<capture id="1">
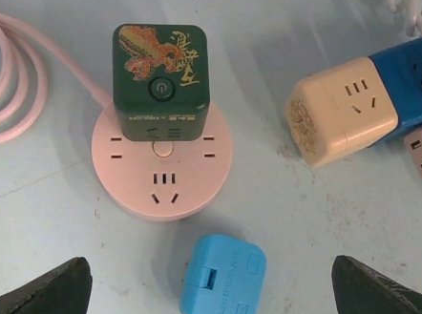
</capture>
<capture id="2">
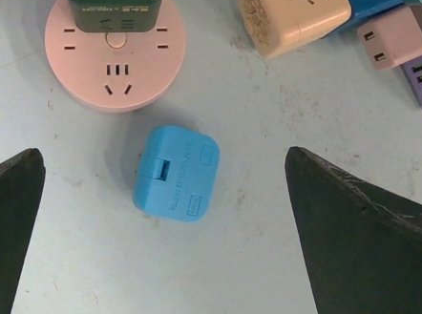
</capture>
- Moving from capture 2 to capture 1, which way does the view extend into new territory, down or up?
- up
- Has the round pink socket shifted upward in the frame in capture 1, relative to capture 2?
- no
